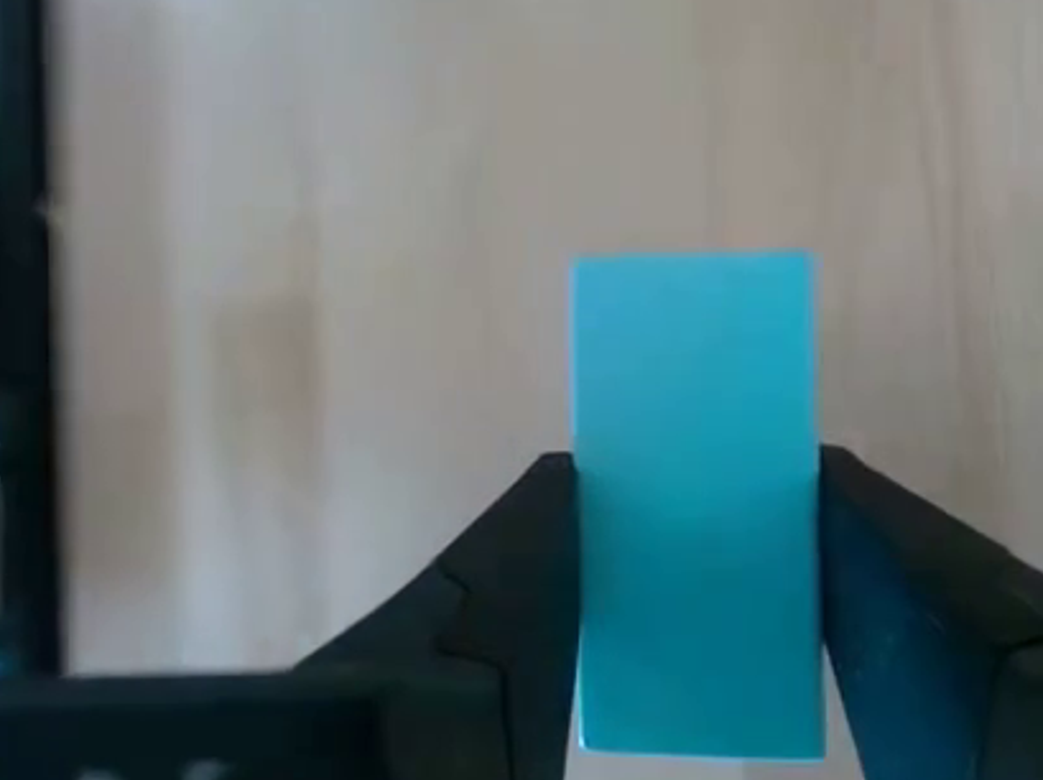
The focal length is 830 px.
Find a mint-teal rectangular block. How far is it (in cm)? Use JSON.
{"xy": [689, 363], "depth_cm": 10.1}
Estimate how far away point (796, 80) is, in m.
0.147
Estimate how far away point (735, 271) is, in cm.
10.1
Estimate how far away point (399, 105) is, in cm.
18.0
